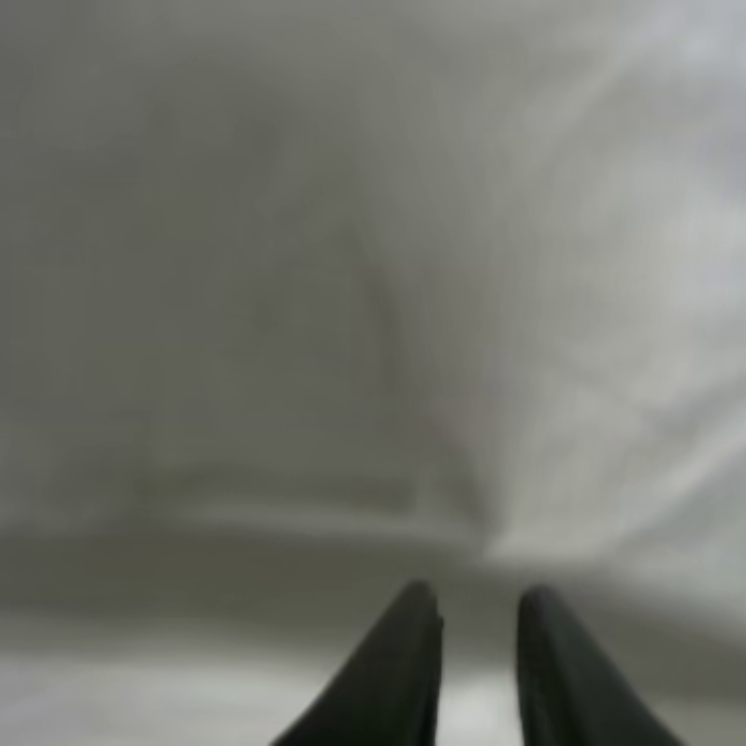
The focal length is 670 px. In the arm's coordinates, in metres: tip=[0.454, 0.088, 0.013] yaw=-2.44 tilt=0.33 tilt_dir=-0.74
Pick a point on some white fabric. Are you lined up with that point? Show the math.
White fabric: at (618, 293)
Where the gripper would land: (481, 564)
Gap right in the image: about 0.022 m
Gap up in the image: about 0.046 m
Image right, in the arm's axes = (cos(yaw), sin(yaw)) = (cos(-2.44), sin(-2.44)) = (-0.764, -0.645)
Image up, in the arm's axes = (-sin(yaw), cos(yaw)) = (0.645, -0.764)
Move = gap right * image right + gap up * image up = 0.022 * (-0.764, -0.645) + 0.046 * (0.645, -0.764) = (0.013, -0.049) m
Goal = tip + move = (0.454, 0.088) + (0.013, -0.049) = (0.467, 0.039) m
Distance to move = sqrt(0.013^2 + (-0.049)^2) = 0.051 m
Lined up (within 0.02 m)? 0.051 >= 0.02, so no
